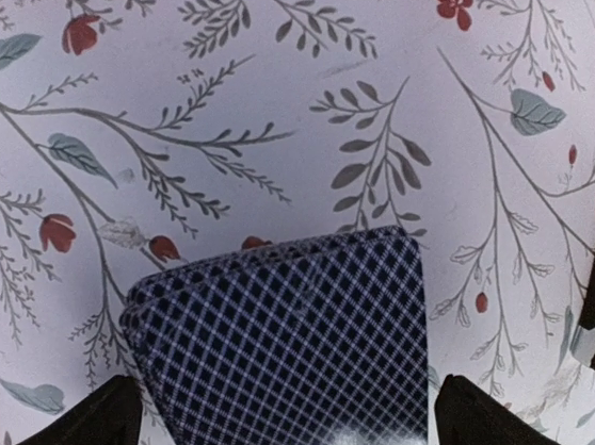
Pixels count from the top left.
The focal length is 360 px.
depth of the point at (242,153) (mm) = 93
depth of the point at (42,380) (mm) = 90
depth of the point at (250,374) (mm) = 69
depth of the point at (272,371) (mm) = 71
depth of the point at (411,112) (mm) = 100
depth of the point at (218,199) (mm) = 94
